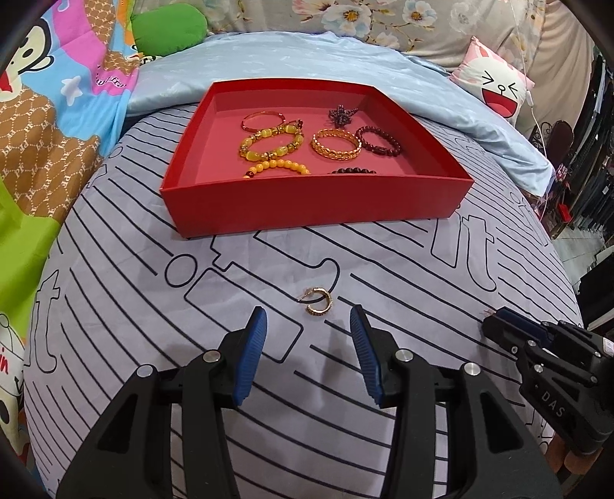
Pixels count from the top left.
Weighing the spot at pixel (260, 332) against the spot at pixel (195, 206) for camera distance, the nearer is the spot at pixel (260, 332).
How much farther the spot at pixel (500, 215) is than the spot at pixel (426, 197) from the camera: 5.5 cm.
The depth of the spot at pixel (160, 366) is 10.9 cm.
The spot at pixel (253, 255) sits 16.0 cm from the camera.
